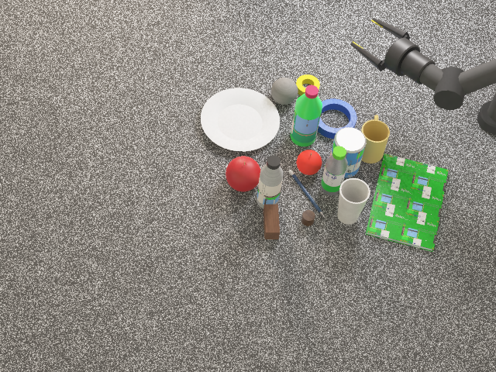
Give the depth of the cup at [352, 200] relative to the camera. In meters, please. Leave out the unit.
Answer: 2.30
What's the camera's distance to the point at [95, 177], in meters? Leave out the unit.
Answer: 2.33
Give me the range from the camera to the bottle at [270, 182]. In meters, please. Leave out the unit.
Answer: 2.22
